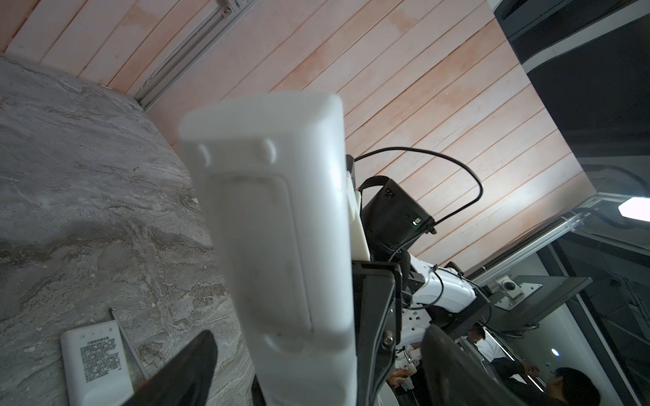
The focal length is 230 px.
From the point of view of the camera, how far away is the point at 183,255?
460 millimetres

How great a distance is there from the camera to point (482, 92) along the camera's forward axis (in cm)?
66.6

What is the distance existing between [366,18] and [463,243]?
702mm

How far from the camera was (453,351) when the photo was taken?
0.076 m

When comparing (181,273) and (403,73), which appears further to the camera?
(403,73)

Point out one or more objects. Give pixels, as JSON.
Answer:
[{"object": "person", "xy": [569, 388]}]

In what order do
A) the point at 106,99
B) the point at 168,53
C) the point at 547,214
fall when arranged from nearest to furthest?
the point at 106,99 → the point at 168,53 → the point at 547,214

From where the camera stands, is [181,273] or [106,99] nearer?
[181,273]

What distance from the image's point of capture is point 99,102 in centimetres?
50.4

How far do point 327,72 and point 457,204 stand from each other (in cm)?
55.4

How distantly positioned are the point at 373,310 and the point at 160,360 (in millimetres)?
337

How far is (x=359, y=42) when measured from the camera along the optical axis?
2.147 feet

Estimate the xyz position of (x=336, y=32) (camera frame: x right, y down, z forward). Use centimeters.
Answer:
(5.2, -47.4, 65.0)

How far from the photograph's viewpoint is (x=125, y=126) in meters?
0.533

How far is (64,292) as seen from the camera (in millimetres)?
270

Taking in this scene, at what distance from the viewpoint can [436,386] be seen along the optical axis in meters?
0.084

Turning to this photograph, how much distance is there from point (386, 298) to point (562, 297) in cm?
70.1

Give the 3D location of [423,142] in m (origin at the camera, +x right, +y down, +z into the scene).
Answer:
(0.323, -0.192, 0.699)
